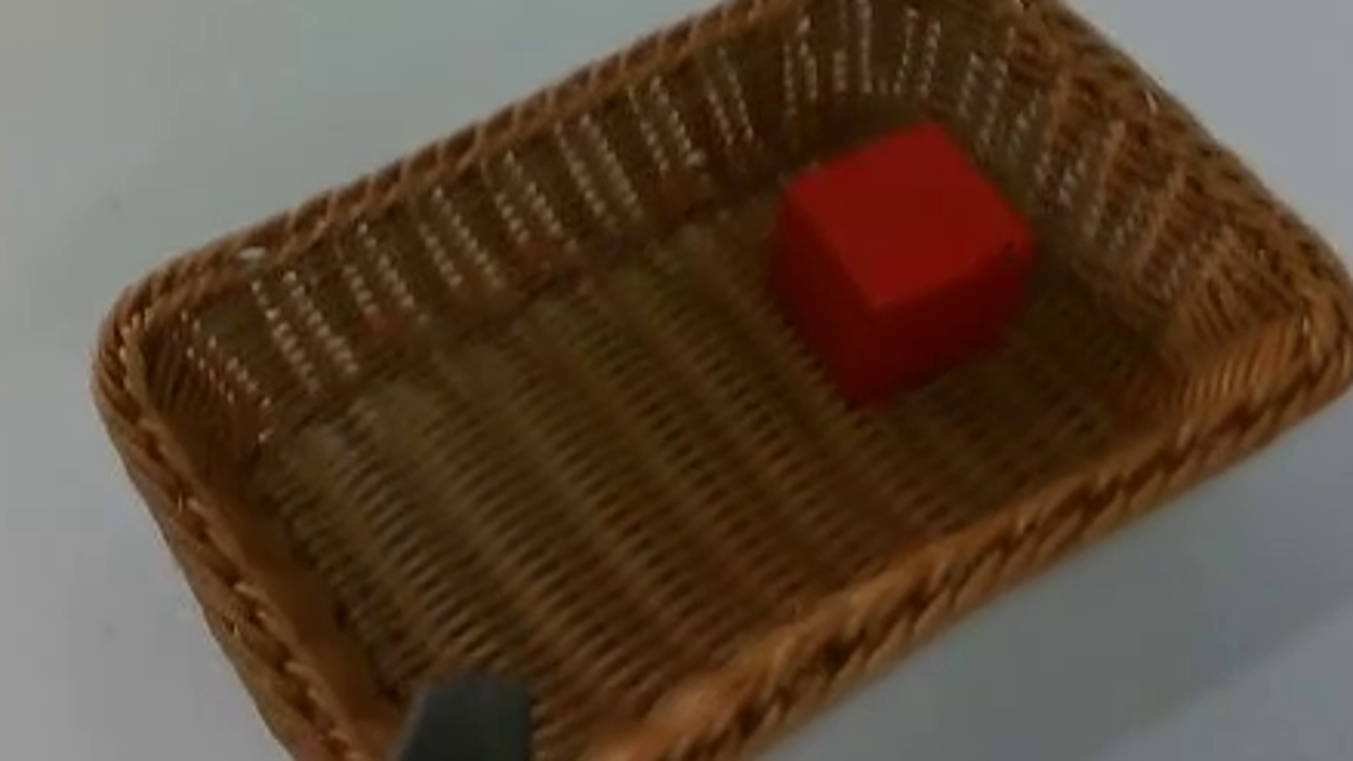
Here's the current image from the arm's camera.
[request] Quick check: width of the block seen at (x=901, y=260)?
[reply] 70 mm
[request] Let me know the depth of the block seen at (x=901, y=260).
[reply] 491 mm
